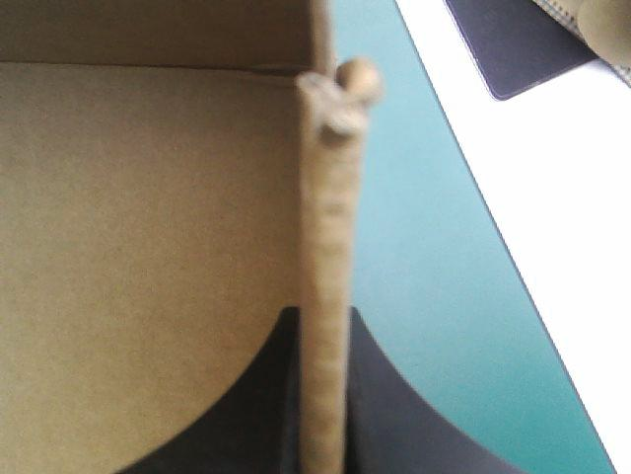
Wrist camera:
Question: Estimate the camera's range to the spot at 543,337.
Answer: From the viewpoint of this photo, the spot at 543,337 is 11.3 inches away.

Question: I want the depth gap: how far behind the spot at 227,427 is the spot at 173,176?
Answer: The spot at 173,176 sits deeper in the scene than the spot at 227,427, by 3.6 inches.

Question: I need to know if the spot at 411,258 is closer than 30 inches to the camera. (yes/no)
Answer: yes

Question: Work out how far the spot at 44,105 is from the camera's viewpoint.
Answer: Looking through the camera, the spot at 44,105 is about 6.4 inches away.

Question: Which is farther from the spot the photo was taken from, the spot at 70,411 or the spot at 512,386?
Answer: Between the spot at 70,411 and the spot at 512,386, the object deeper in the scene is the spot at 512,386.

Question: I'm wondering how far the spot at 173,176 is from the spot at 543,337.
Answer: distance from the spot at 543,337 to the spot at 173,176 is roughly 9.3 inches

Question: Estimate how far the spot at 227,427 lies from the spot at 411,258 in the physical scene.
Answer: In the real scene, the spot at 411,258 and the spot at 227,427 are separated by 9.0 inches, point to point.

